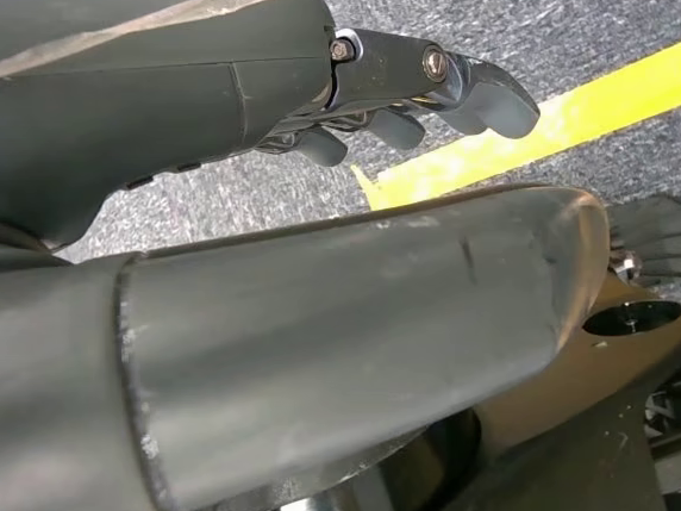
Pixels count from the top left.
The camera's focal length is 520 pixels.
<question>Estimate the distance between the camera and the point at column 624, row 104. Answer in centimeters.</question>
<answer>roughly 57.4 cm</answer>
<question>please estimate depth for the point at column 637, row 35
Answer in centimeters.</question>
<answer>roughly 55.2 cm</answer>
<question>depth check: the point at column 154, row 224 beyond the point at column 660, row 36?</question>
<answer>yes</answer>
